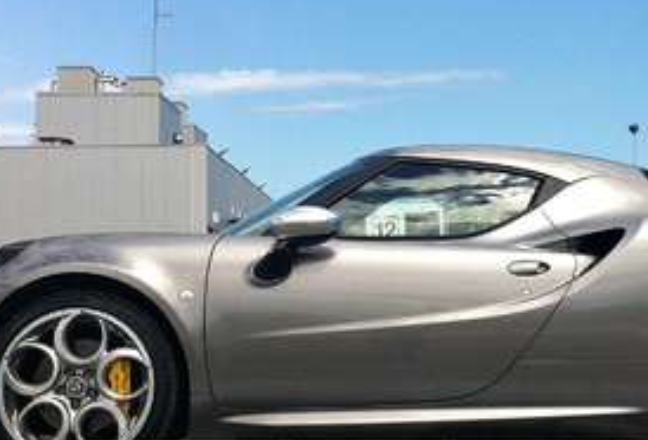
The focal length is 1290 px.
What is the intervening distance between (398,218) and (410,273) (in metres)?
0.29

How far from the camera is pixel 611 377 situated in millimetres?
3898

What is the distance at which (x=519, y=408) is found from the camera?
392 centimetres

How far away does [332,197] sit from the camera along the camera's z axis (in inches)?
166

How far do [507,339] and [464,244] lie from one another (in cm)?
34

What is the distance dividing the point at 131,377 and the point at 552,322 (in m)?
1.29

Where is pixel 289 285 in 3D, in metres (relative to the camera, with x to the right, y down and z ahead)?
(-0.10, 0.20, 3.95)

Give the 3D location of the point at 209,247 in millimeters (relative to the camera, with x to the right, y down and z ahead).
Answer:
(-353, 83, 4080)

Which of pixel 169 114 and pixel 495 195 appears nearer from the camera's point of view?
pixel 495 195

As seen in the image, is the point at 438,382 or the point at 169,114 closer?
the point at 438,382

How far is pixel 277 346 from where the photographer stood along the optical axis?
3.92 meters

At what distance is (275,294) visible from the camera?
3.95 m

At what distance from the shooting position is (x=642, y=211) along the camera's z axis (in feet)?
13.4

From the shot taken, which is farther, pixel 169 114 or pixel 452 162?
pixel 169 114

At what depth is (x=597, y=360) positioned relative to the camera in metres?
3.89

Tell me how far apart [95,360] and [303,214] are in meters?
0.78

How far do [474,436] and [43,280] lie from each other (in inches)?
55.2

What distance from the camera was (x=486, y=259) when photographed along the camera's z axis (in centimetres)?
397

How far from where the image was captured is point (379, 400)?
3914mm

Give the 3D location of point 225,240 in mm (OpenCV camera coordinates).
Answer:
(-304, 62, 4109)

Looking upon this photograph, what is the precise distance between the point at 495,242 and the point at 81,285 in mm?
1288
